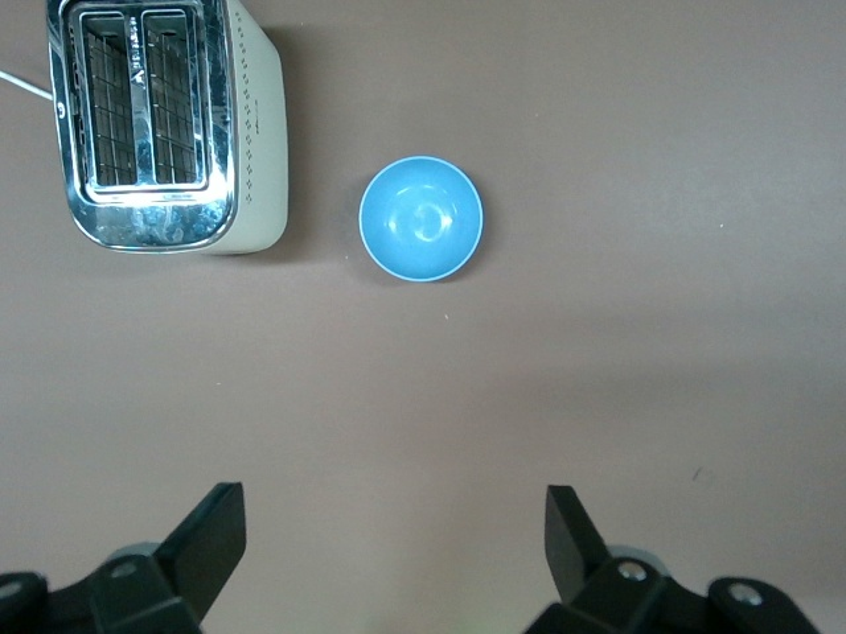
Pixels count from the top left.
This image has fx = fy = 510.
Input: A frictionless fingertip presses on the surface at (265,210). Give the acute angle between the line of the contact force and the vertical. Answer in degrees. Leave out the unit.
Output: 90
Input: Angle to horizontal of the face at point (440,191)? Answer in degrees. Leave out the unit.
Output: 25
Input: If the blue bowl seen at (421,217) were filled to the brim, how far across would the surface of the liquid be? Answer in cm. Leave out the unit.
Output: 12.6
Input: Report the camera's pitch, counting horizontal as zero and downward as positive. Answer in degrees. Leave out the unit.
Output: 83
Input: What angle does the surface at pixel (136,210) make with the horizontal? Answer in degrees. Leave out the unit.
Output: 2
